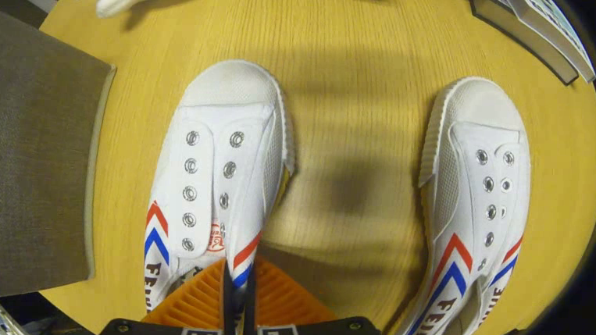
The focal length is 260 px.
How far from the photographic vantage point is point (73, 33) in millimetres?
240

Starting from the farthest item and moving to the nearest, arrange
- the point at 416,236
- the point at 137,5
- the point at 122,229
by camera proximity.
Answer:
the point at 137,5 → the point at 122,229 → the point at 416,236

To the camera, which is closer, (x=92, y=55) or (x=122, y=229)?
(x=122, y=229)

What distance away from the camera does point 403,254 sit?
6.56 inches

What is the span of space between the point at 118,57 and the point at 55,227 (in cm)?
22.6

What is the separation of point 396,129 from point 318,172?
0.07 m

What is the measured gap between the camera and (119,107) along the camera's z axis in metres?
0.21

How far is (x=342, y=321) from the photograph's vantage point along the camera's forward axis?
75mm

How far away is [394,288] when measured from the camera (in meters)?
0.16

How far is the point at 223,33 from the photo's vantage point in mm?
198

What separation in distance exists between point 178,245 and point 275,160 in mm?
80

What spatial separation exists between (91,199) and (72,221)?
0.04 meters

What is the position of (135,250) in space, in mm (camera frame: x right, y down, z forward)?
(-145, 91, 191)

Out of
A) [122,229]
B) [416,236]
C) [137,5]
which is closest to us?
[416,236]

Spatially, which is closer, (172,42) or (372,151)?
(372,151)

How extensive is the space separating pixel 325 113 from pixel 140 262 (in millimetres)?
220

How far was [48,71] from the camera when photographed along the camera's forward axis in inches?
4.82

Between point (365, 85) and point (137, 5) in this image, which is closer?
point (365, 85)

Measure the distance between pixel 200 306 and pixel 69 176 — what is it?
0.652 feet

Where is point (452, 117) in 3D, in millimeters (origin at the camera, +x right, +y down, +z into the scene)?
(99, -33, 136)

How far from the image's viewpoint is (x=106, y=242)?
0.20 metres

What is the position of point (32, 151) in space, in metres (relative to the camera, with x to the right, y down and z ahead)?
(-0.208, -0.013, 0.121)

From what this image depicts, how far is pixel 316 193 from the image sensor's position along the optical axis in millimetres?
178
